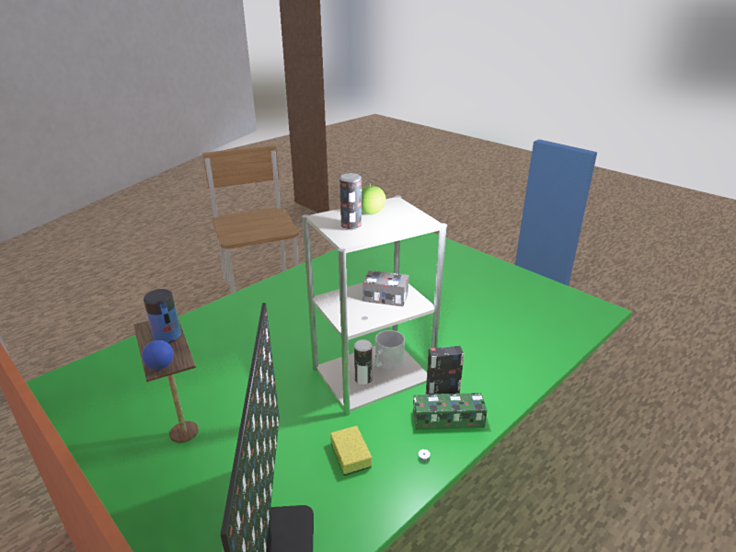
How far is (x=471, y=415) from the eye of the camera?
1.45 meters

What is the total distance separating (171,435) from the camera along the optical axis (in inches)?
56.78

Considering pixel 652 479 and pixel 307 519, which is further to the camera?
pixel 652 479

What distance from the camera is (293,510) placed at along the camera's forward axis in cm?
124.1

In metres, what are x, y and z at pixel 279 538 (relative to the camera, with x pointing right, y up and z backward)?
(-0.195, -0.577, -1.180)

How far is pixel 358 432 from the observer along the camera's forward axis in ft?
4.61

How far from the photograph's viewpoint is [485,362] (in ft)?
5.62

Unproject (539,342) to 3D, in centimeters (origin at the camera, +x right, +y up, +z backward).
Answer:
(57.6, -22.4, -180.3)

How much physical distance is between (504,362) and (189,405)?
0.97 metres

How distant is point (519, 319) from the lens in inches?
75.59

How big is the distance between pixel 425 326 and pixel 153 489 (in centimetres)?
99.2

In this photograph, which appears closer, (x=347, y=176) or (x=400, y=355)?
(x=347, y=176)

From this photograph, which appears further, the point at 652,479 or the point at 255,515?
the point at 652,479

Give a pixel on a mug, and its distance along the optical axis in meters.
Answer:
[389, 354], 1.637 meters

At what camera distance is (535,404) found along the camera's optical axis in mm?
1569

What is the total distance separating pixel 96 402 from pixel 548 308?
1537 mm

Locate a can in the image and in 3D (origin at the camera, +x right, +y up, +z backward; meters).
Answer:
[162, 315], at (-0.485, -0.092, -1.266)

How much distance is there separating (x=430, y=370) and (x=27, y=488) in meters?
1.72

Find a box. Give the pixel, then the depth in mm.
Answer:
[449,411], 1437 mm

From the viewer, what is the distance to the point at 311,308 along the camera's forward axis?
1567 mm
